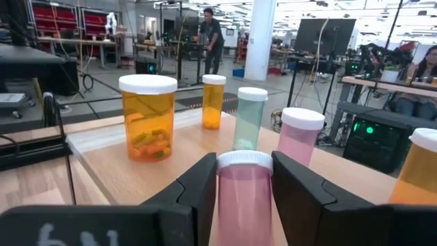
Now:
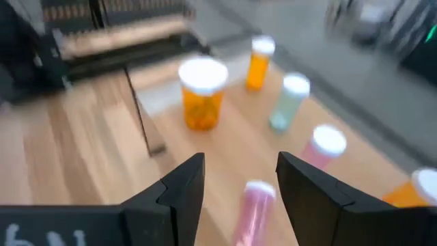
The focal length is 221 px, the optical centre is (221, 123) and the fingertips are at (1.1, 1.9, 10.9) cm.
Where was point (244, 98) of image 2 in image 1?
[202, 135]
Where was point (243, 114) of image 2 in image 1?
[201, 146]
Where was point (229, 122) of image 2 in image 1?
[185, 152]
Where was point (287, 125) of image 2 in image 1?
[254, 147]
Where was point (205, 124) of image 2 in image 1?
[154, 151]
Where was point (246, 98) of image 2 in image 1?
[204, 135]
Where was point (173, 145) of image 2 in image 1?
[111, 179]
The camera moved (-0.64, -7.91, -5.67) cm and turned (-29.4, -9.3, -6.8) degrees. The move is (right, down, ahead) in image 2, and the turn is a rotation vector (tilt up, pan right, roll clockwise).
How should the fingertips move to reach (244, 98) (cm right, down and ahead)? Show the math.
Match in image 1: (202, 135)
Lens distortion: small
Without the rotation = (202, 135) rotated by (29.4, 9.3, 6.8) degrees = (245, 13)
Parallax in y = 13 - 98 = -85 px
Pixels from centre = 13 - 123 = -110 px
Depth = (focal length · move down - pixels from centre · move ahead) / parallax = (221 · (-7.91) - (-110) · (-5.67)) / (-85) = (-1748.11 - 623.7) / (-85) = -2371.81 / (-85) = 27.9 cm
Right of the camera = (x - centre x) · depth / focal length = (244 - 221) · 27.9 / 221 = 2.9 cm
Down from the camera = (y - centre y) · depth / focal length = (98 - 123) · 27.9 / 221 = -3.2 cm
Offset = (right, down, depth) - fingertips = (2.9, -3.2, 27.9) - (1.1, 1.9, 10.9) = (1.8, -5.1, 17.0) cm
Between the fingers? no
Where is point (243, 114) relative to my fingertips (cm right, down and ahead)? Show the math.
Match in image 1: (201, 146)
Lens distortion: small
Without the rotation = (201, 146) rotated by (29.4, 9.3, 6.8) degrees = (242, 27)
Parallax in y = 27 - 114 = -87 px
Pixels from centre = 27 - 123 = -96 px
Depth = (focal length · move down - pixels from centre · move ahead) / parallax = (221 · (-7.91) - (-96) · (-5.67)) / (-87) = (-1748.11 - 544.32) / (-87) = -2292.43 / (-87) = 26.3 cm
Right of the camera = (x - centre x) · depth / focal length = (243 - 221) · 26.3 / 221 = 2.6 cm
Down from the camera = (y - centre y) · depth / focal length = (114 - 123) · 26.3 / 221 = -1.1 cm
Offset = (right, down, depth) - fingertips = (2.6, -1.1, 26.3) - (1.1, 1.9, 10.9) = (1.5, -3.0, 15.4) cm
Between the fingers? no
